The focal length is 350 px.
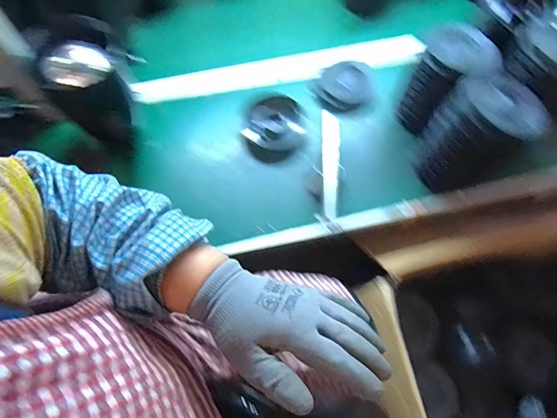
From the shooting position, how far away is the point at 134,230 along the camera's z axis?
294 millimetres

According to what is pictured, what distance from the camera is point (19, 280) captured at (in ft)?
0.730

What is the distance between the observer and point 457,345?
65.7cm

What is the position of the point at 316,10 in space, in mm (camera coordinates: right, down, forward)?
(95, -497, 885)

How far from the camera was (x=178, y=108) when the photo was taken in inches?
26.93

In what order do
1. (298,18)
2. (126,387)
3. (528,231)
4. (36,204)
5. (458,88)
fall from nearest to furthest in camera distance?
1. (126,387)
2. (36,204)
3. (458,88)
4. (528,231)
5. (298,18)

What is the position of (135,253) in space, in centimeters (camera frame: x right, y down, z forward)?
(-11.3, 3.5, 27.9)

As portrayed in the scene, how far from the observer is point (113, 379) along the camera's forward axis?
0.230 m

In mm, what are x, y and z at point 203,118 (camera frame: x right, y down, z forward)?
(-144, -174, 676)

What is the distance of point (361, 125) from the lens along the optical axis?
0.703 m

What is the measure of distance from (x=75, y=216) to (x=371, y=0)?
81.4 cm

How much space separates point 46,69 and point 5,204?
339mm

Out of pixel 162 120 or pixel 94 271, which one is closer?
pixel 94 271

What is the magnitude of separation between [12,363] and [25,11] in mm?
665

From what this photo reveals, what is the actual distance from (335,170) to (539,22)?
0.426 metres

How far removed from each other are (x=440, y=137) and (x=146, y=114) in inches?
20.93

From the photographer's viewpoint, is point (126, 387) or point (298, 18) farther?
point (298, 18)

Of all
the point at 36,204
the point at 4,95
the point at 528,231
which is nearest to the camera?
the point at 36,204

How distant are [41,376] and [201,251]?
14.1 centimetres

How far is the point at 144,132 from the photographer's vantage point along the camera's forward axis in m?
0.649

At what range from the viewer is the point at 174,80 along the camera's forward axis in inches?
27.62

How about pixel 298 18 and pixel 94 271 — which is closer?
pixel 94 271

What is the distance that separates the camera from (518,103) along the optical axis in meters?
0.520
